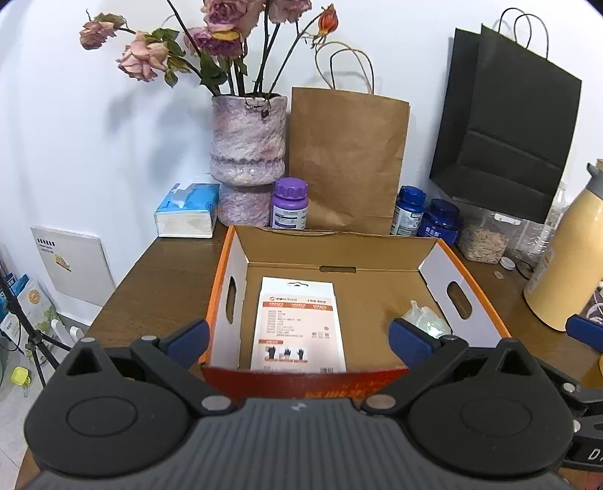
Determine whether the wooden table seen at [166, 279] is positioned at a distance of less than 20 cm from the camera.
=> nope
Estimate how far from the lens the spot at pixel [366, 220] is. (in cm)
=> The spot at pixel [366, 220] has a depth from the camera of 50.4 cm.
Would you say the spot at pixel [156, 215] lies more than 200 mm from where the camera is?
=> yep
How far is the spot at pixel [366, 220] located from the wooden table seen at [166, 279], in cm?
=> The 3D distance between the spot at pixel [366, 220] and the wooden table seen at [166, 279] comes to 35.4 cm.
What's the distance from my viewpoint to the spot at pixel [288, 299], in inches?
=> The distance between the lens and the spot at pixel [288, 299] is 13.4 in.
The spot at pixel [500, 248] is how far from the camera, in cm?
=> The distance from the camera to the spot at pixel [500, 248] is 48.4 cm.
